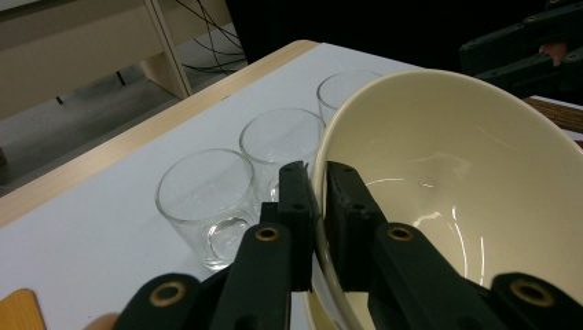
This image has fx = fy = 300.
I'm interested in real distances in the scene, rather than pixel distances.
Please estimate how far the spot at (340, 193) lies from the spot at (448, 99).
About 0.066m, straight-line.
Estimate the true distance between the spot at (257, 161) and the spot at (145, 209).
About 0.169m, straight-line.
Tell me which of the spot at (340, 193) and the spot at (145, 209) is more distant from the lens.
The farther one is the spot at (145, 209).
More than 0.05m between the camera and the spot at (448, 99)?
Yes.
